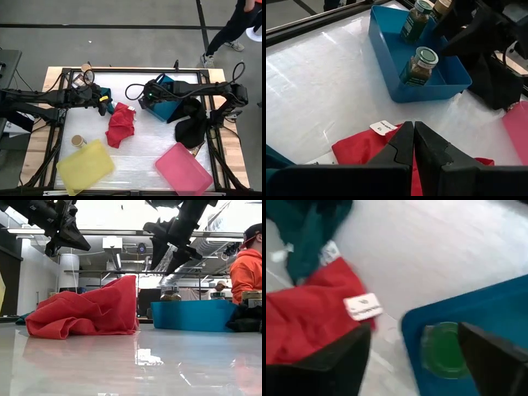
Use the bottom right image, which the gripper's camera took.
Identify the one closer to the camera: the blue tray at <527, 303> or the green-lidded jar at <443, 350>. That's the green-lidded jar.
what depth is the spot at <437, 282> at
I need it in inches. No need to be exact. Close to 11 in.
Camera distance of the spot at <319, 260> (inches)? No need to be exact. Maybe 12 in.
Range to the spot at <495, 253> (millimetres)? It's roughly 263 mm from the lens.
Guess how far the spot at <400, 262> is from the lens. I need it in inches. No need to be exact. The depth is 11 in.
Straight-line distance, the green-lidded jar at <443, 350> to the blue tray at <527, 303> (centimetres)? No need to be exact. Estimated: 18 cm.
